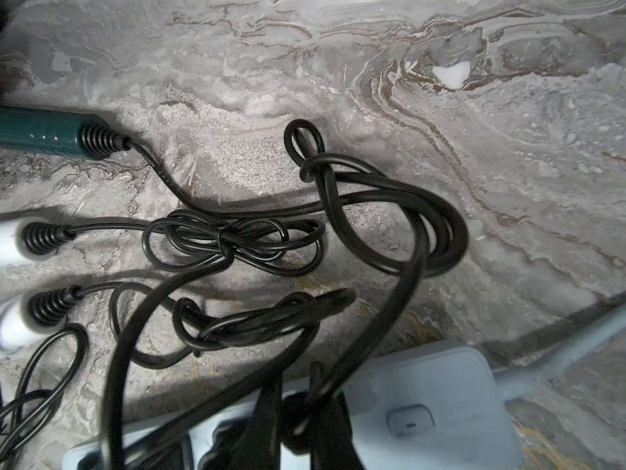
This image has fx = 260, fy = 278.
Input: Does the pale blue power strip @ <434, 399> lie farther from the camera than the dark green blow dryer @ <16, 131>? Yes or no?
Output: No.
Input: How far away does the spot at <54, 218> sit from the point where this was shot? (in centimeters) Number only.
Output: 21.2
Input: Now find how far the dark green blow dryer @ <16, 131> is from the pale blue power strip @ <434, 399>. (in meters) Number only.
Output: 0.331
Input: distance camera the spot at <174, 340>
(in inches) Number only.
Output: 6.8
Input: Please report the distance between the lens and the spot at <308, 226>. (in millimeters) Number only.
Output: 165
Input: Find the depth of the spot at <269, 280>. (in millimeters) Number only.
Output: 168
